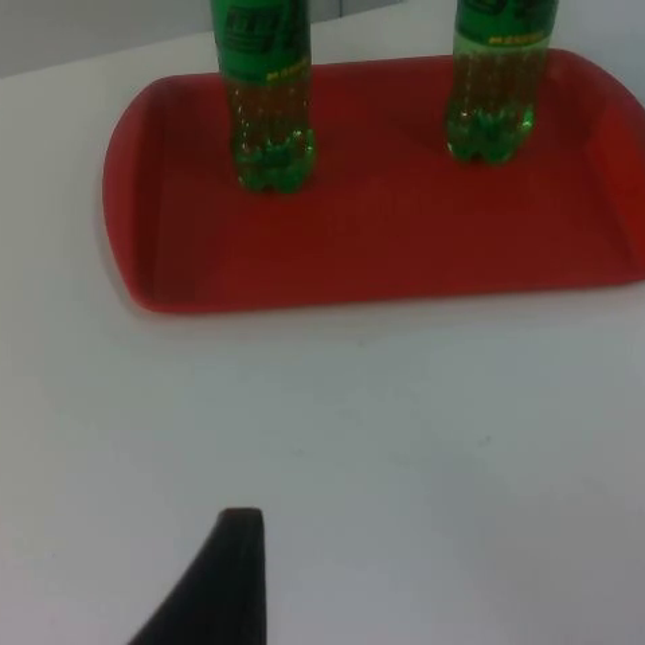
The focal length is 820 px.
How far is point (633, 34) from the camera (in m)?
0.702
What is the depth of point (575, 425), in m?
0.459
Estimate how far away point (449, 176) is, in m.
0.591
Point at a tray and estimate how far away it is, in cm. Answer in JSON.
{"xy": [393, 221], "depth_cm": 56.5}
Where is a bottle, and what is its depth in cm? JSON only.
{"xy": [503, 34], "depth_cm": 52.3}
